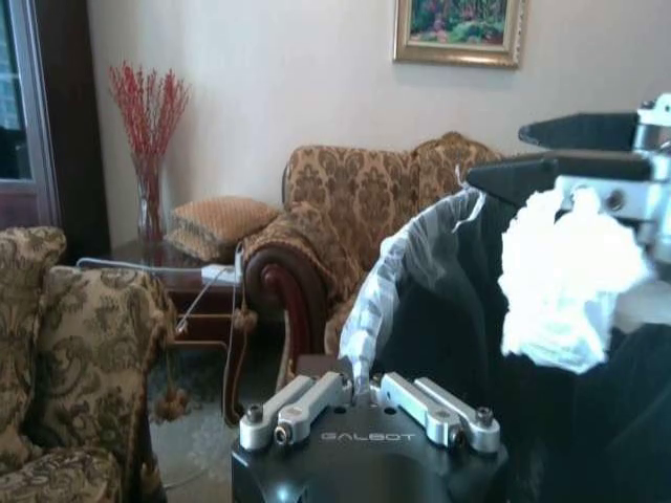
For this image, determine the depth of pixel [490, 117]. Round it. Tell me briefly. Answer: Pixel [490, 117] has a depth from the camera of 7 feet.
Who's closer to the camera, pixel [92, 304] or pixel [424, 64]? Tell me briefly. Answer: Of pixel [92, 304] and pixel [424, 64], the lower depth value goes to pixel [92, 304].
how about pixel [279, 201], is it farther than 10 feet from the camera
Answer yes or no. Answer: No
How much is the distance from pixel [231, 230] to pixel [250, 187]? Round it. Tell me briefly. Answer: Taking depth into account, pixel [231, 230] and pixel [250, 187] are 2 feet apart.
Does pixel [231, 230] or pixel [250, 187] sit farther from the camera? Tell me briefly. Answer: Of pixel [231, 230] and pixel [250, 187], the more remote from the camera is pixel [250, 187].
Camera-to-pixel [441, 46] range? Round it. Tell me briefly. Answer: Pixel [441, 46] is at a depth of 7 feet.
